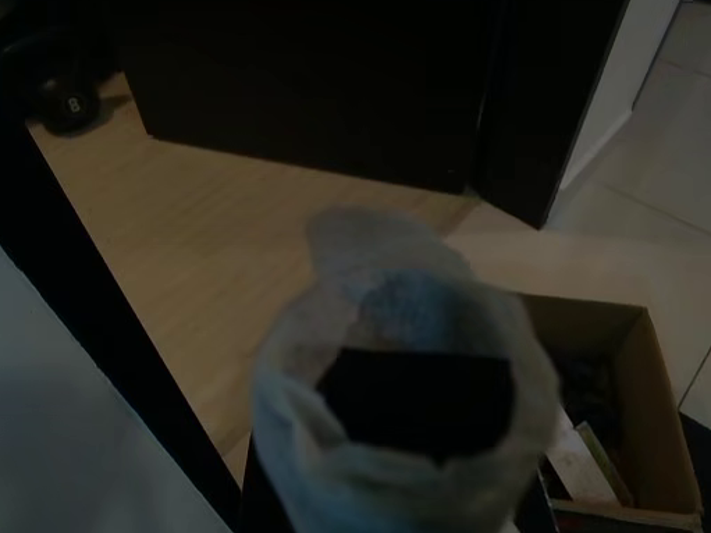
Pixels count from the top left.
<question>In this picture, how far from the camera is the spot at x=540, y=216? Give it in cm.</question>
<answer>100.9 cm.</answer>
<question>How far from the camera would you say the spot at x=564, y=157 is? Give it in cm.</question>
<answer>91.0 cm.</answer>
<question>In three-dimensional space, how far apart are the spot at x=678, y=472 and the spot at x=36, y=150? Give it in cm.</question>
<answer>67.4 cm.</answer>
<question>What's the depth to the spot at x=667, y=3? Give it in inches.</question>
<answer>35.0 in.</answer>
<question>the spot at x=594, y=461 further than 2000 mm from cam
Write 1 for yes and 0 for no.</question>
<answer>0</answer>
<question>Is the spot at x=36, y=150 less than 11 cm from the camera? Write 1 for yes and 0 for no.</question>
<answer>0</answer>
